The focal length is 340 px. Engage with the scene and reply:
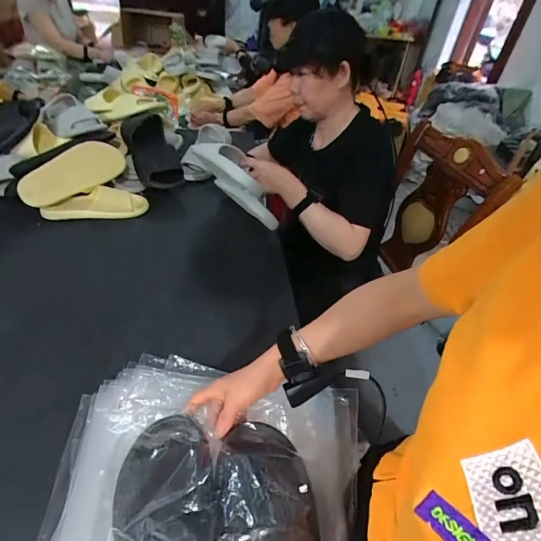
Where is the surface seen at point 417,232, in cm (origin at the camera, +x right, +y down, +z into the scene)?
(54.3, -13.9, 127.6)

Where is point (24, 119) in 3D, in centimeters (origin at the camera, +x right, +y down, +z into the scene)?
(-72.2, -44.3, 101.3)

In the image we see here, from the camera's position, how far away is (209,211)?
0.919 metres

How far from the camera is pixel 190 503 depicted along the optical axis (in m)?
0.343

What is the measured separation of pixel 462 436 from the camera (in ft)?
0.636

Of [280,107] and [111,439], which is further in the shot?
[280,107]

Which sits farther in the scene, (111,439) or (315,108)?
(315,108)

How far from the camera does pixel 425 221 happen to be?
49.45 inches

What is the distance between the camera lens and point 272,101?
1513 mm

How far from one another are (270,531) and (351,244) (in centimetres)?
64.2

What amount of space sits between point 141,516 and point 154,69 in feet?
8.484

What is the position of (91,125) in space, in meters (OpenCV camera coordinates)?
(-0.556, -0.449, 1.071)

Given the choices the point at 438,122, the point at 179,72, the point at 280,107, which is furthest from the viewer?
the point at 438,122

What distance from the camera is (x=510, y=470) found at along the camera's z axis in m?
0.167

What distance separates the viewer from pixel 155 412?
0.467m

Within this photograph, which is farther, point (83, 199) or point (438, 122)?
point (438, 122)

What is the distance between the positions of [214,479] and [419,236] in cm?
115.7

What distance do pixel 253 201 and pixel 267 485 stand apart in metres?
0.552

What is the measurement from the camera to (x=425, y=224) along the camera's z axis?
1260 mm

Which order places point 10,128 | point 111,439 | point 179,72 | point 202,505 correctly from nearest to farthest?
point 202,505 → point 111,439 → point 10,128 → point 179,72

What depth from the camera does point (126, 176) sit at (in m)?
1.010

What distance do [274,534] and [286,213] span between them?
66.3 cm

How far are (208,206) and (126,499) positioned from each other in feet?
2.304
